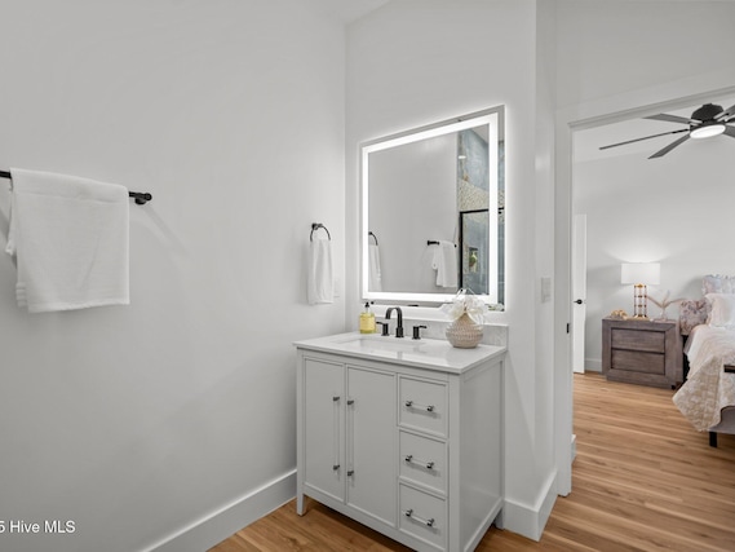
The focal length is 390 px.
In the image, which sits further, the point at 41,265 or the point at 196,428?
the point at 196,428

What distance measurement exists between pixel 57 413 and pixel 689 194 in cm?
593

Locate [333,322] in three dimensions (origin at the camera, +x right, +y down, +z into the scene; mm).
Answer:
(-214, 296, 2500)

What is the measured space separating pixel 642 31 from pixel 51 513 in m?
3.11

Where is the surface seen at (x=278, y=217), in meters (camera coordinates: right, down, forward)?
(-0.48, -0.31, 2.11)

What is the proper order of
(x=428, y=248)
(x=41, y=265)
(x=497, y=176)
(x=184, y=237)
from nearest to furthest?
(x=41, y=265) → (x=184, y=237) → (x=497, y=176) → (x=428, y=248)

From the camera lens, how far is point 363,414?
178 cm

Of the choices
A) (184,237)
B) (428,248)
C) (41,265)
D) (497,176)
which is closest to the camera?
(41,265)

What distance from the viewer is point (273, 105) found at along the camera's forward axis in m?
2.08

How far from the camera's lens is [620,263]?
4.98m

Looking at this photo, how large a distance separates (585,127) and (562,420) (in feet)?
5.30

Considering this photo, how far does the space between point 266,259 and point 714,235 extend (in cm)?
505

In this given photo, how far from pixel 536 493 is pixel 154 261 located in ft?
6.59

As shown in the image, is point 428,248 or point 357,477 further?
point 428,248

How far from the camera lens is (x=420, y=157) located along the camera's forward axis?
2.36m

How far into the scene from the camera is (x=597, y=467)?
8.16ft

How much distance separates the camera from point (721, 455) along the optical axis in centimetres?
264

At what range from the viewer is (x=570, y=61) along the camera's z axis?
205cm

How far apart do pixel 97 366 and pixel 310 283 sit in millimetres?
1069

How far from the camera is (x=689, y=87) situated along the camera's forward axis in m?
1.73

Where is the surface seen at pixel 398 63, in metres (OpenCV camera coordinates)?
(0.19, -1.27, 2.34)

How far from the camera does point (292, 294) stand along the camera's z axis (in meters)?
2.20
